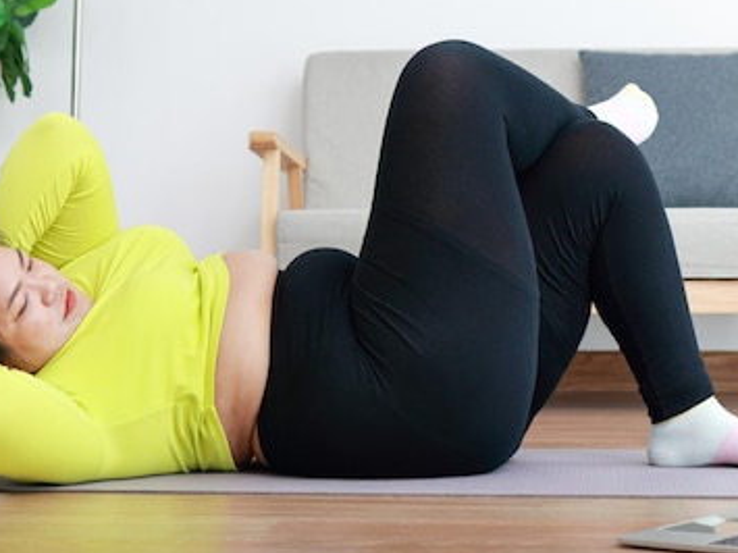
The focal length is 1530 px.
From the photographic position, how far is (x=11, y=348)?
1962 mm

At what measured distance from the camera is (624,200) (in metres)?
2.05

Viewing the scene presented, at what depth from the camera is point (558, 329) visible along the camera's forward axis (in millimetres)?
2124

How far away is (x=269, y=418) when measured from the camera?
2.03 metres

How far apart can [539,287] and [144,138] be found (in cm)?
243

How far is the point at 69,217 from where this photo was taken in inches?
86.0

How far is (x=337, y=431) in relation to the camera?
2.00m

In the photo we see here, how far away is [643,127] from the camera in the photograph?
2387 millimetres

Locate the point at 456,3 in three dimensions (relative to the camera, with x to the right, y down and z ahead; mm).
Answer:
(242, -757, 4239)

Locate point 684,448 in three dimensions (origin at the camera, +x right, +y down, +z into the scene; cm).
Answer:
(44, 24, 213)

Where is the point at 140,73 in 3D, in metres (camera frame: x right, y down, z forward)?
(-0.64, -0.57, 4.32)

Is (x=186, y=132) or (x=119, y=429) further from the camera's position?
(x=186, y=132)

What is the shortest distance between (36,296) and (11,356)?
83 millimetres

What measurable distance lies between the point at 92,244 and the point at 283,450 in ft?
1.38

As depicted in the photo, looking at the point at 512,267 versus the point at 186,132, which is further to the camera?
the point at 186,132

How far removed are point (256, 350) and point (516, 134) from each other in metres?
0.44

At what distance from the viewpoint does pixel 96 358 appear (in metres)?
1.95

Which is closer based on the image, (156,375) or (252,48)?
(156,375)

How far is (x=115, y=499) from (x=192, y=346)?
8.5 inches

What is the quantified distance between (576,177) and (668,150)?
187 cm

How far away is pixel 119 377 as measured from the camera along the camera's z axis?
6.40 feet
